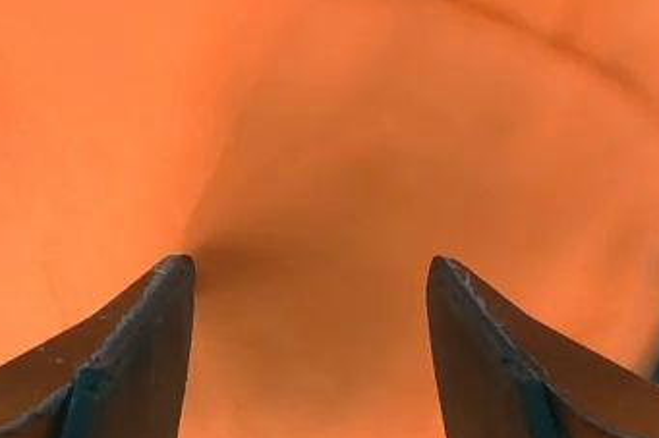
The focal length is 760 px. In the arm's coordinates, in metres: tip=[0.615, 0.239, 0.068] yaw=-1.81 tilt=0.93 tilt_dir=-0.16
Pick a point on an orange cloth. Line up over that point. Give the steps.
Orange cloth: at (101, 12)
Going straight down, the gripper lands at: (310, 272)
Offset right in the picture ≈ -0.038 m
Offset up in the picture ≈ 0.050 m
Picture right, in the arm's axes = (cos(yaw), sin(yaw)) = (cos(-1.81), sin(-1.81)) = (-0.237, -0.972)
Picture up, in the arm's axes = (-sin(yaw), cos(yaw)) = (0.972, -0.237)
Move = offset right × picture right + offset up × picture up = -0.038 × (-0.237, -0.972) + 0.050 × (0.972, -0.237) = (0.058, 0.025) m
New position = tip + move = (0.615, 0.239) + (0.058, 0.025) = (0.673, 0.264) m
Distance to move = √(0.058² + 0.025²) = 0.063 m
Lined up to begin with (within 0.02 m)? 0.063 ≥ 0.02, so no
